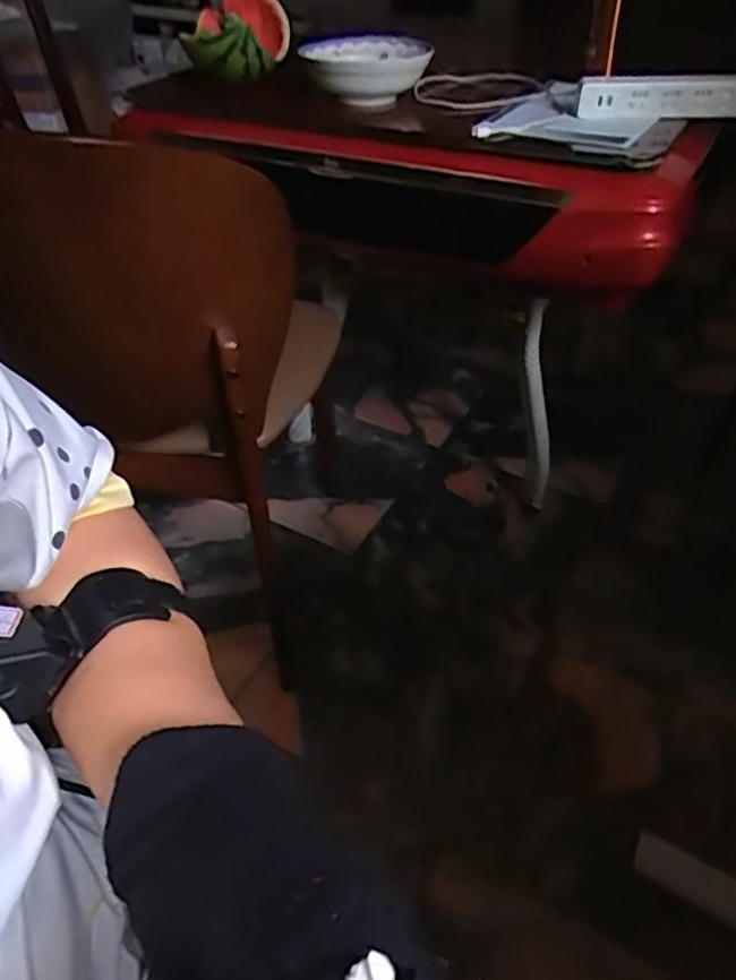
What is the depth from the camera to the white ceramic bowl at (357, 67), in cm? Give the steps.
Edge pixels: (297, 52), (434, 52)
Actual size parallel to the image plane ≈ 21.3 cm
Apparent size = 434 − 297 = 137 px
Focal length ≈ 690 px
Depth = focal length × actual size ÷ apparent size = 690 × 21.3 ÷ 137 = 107.3 cm
